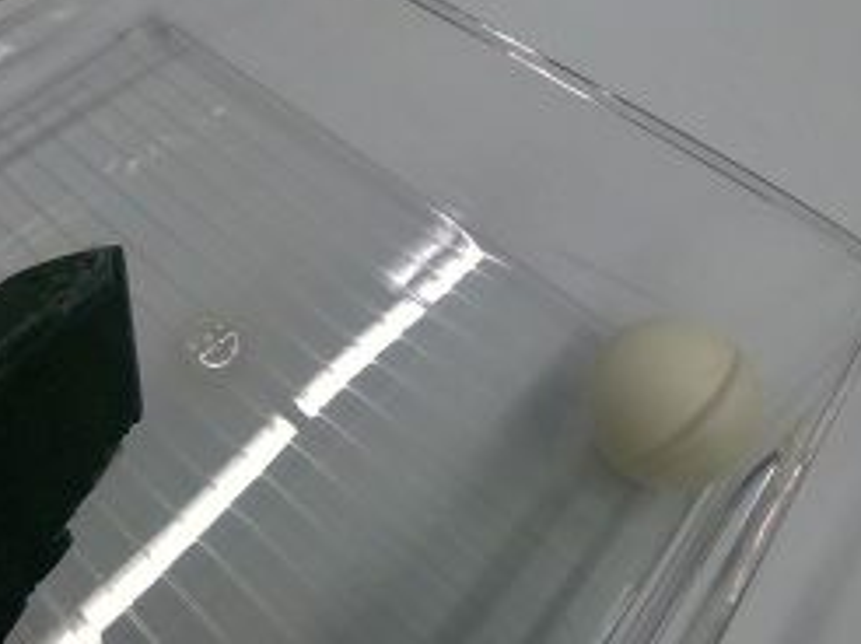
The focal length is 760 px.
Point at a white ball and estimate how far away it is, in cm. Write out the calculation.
Location: (673, 390)
Opposite edges: (589, 404), (761, 404)
Size in the image = 761 - 589 = 172 px
Actual size ≈ 3.7 cm
Distance = focal length · actual size / size in the image = 760 · 3.7 / 172 = 16.3 cm
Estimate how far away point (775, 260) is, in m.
0.239
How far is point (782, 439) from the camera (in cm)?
20.6
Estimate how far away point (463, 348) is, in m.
0.218
